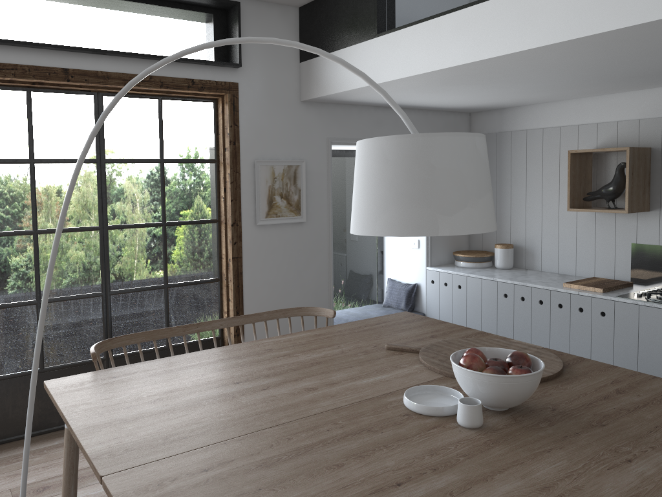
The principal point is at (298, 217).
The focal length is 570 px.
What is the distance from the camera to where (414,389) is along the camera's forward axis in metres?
2.13

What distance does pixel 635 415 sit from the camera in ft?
6.28

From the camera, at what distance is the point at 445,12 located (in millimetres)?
3101

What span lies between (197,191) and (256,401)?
222 centimetres

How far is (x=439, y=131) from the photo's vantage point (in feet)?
16.9

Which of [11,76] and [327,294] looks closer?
[11,76]

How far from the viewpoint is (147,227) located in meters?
3.88

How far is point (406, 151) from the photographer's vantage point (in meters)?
1.61

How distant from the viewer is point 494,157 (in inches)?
203

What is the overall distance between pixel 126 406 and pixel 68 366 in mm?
1788

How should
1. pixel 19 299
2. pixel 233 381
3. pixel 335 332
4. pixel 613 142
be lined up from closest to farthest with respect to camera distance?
1. pixel 233 381
2. pixel 335 332
3. pixel 19 299
4. pixel 613 142

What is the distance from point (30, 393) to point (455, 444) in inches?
57.0

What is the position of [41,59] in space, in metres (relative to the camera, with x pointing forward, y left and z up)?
(3.34, 1.50, 0.93)

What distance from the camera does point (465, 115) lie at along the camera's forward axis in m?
5.33

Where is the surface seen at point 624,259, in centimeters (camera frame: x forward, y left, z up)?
(423, -242, -31)

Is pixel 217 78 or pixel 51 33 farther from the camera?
pixel 217 78

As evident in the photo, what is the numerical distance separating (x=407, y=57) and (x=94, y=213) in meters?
2.18

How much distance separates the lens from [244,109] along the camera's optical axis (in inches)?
161

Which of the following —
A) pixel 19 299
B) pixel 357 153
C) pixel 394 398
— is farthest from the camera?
pixel 19 299

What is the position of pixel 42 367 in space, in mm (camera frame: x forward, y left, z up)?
(3552, 1587, -928)

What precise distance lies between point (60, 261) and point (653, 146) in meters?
4.09

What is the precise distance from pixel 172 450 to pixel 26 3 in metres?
2.86
